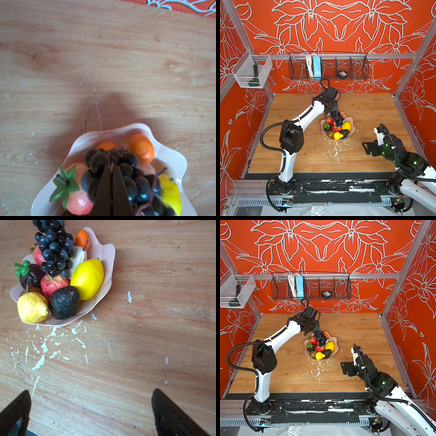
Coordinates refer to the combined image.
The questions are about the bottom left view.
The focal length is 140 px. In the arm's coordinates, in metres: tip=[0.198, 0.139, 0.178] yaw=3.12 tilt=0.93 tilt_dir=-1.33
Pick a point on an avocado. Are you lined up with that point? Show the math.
Avocado: at (64, 302)
Where the gripper would land if lowered vertically: (121, 387)
Offset right in the image ≈ -0.079 m
Offset up in the image ≈ 0.131 m
Image right, in the arm's axes = (cos(yaw), sin(yaw)) = (cos(3.12), sin(3.12)) = (-1.000, 0.022)
Image up, in the arm's axes = (-sin(yaw), cos(yaw)) = (-0.022, -1.000)
Move = offset right * image right + offset up * image up = -0.079 * (-1.000, 0.022) + 0.131 * (-0.022, -1.000) = (0.076, -0.133) m
Target = tip + move = (0.198, 0.139) + (0.076, -0.133) = (0.274, 0.006) m
Length of the move = sqrt(0.076^2 + (-0.133)^2) = 0.153 m
Lined up (within 0.02 m)? 0.153 >= 0.02, so no
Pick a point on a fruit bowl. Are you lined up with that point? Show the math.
Fruit bowl: at (108, 252)
Where the gripper would land if lowered vertically: (121, 387)
Offset right in the image ≈ 0.004 m
Offset up in the image ≈ 0.248 m
Image right, in the arm's axes = (cos(yaw), sin(yaw)) = (cos(3.12), sin(3.12)) = (-1.000, 0.022)
Image up, in the arm's axes = (-sin(yaw), cos(yaw)) = (-0.022, -1.000)
Move = offset right * image right + offset up * image up = 0.004 * (-1.000, 0.022) + 0.248 * (-0.022, -1.000) = (-0.009, -0.248) m
Target = tip + move = (0.198, 0.139) + (-0.009, -0.248) = (0.189, -0.109) m
Length of the move = sqrt((-0.009)^2 + (-0.248)^2) = 0.248 m
Lined up (within 0.02 m)? 0.248 >= 0.02, so no
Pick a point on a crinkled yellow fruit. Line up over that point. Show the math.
Crinkled yellow fruit: at (32, 307)
Where the gripper would land if lowered vertically: (121, 387)
Offset right in the image ≈ -0.130 m
Offset up in the image ≈ 0.121 m
Image right, in the arm's axes = (cos(yaw), sin(yaw)) = (cos(3.12), sin(3.12)) = (-1.000, 0.022)
Image up, in the arm's axes = (-sin(yaw), cos(yaw)) = (-0.022, -1.000)
Move = offset right * image right + offset up * image up = -0.130 * (-1.000, 0.022) + 0.121 * (-0.022, -1.000) = (0.127, -0.124) m
Target = tip + move = (0.198, 0.139) + (0.127, -0.124) = (0.325, 0.015) m
Length of the move = sqrt(0.127^2 + (-0.124)^2) = 0.177 m
Lined up before moving (within 0.02 m)? 0.177 >= 0.02, so no
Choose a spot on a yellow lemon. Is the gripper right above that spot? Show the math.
Yellow lemon: at (86, 279)
Where the gripper would land if lowered vertically: (121, 387)
Offset right in the image ≈ -0.042 m
Offset up in the image ≈ 0.183 m
Image right, in the arm's axes = (cos(yaw), sin(yaw)) = (cos(3.12), sin(3.12)) = (-1.000, 0.022)
Image up, in the arm's axes = (-sin(yaw), cos(yaw)) = (-0.022, -1.000)
Move = offset right * image right + offset up * image up = -0.042 * (-1.000, 0.022) + 0.183 * (-0.022, -1.000) = (0.038, -0.184) m
Target = tip + move = (0.198, 0.139) + (0.038, -0.184) = (0.236, -0.045) m
Length of the move = sqrt(0.038^2 + (-0.184)^2) = 0.188 m
Lined up (within 0.02 m)? 0.188 >= 0.02, so no
